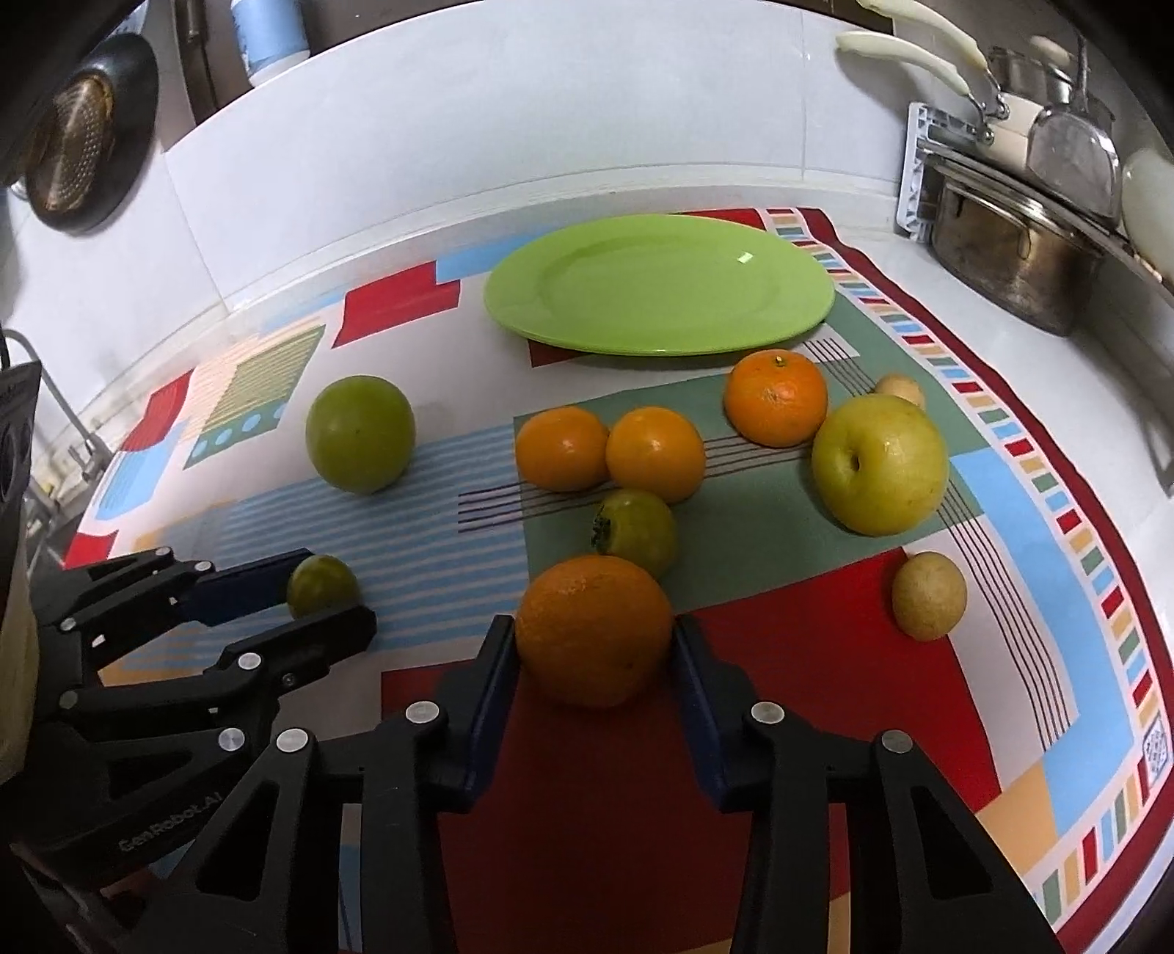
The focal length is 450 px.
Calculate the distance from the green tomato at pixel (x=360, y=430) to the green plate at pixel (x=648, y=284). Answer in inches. 8.0
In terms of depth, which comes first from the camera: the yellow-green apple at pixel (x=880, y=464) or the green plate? yellow-green apple
